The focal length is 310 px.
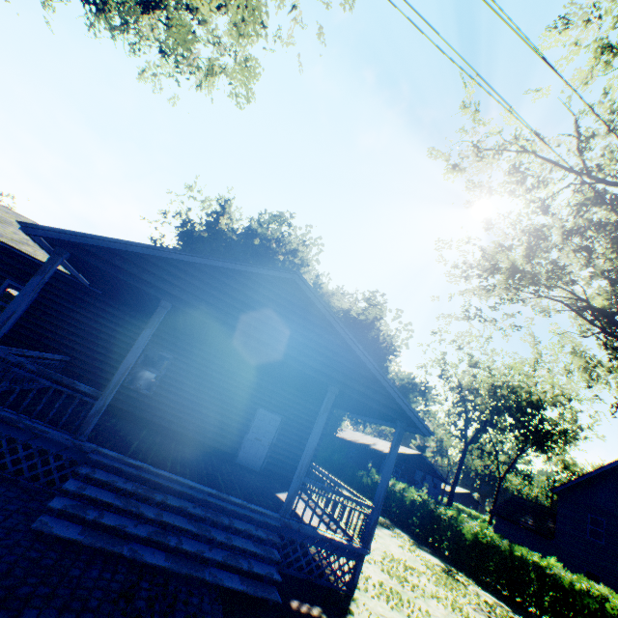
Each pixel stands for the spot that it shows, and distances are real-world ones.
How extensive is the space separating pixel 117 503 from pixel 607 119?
1900 cm

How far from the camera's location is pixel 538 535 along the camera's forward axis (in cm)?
2506

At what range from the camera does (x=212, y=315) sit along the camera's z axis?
795cm

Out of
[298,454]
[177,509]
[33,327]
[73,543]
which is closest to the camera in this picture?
[73,543]

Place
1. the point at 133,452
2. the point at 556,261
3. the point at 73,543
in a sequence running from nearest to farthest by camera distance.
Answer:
the point at 73,543 → the point at 133,452 → the point at 556,261

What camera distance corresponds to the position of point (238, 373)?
41.8ft

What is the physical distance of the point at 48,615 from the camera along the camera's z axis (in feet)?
12.2

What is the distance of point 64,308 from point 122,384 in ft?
11.1

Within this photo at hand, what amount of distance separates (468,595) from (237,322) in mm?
14549

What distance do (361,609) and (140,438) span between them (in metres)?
7.28

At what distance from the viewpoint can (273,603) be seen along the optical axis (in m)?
6.02

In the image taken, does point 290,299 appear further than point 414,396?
No

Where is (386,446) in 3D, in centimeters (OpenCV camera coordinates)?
(1122, 1986, 4459)

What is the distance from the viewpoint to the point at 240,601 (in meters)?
5.62

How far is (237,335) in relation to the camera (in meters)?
8.06

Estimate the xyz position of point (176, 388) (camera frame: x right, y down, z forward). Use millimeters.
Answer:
(-5062, 3037, 11781)

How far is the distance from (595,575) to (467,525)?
12776 millimetres

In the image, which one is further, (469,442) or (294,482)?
(469,442)

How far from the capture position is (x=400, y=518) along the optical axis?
22188 mm

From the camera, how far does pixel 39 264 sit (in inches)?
399

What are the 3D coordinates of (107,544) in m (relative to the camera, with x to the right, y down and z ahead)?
(-3.39, 3.96, 5.20)

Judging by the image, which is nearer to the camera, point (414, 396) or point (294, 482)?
point (294, 482)

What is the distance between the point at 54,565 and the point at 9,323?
15.6ft
